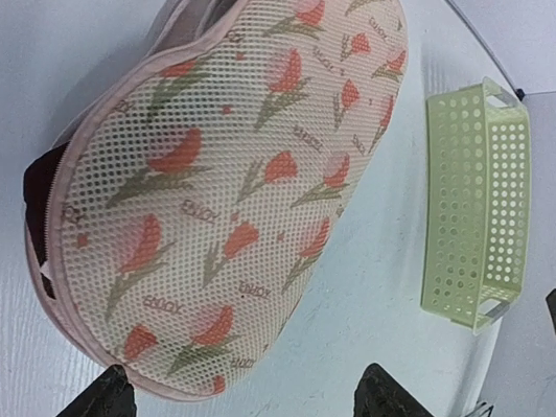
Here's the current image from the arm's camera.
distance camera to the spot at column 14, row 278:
16.8 cm
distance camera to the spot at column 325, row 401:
32.7 cm
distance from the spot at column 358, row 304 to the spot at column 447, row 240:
13.7 cm
